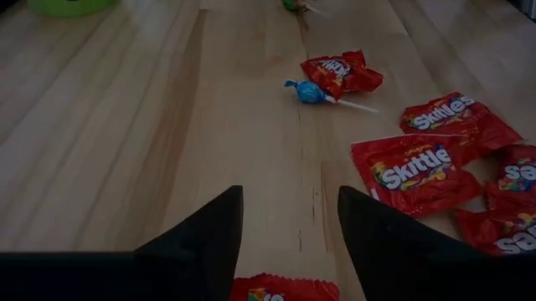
Turn the image a quarter turn anticlockwise: which of the blue lollipop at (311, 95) or the red packet at (408, 164) is then nearer the left-hand edge?
Answer: The blue lollipop.
If this photo were printed on thin paper and held up to a light, would the blue lollipop look to the left or right of the red packet at (408, 164) when seen from the front?
Answer: Left.
A card covers exactly one half of the image, right or left. Which half must it be if the red packet at (408, 164) is showing?
Answer: Left.
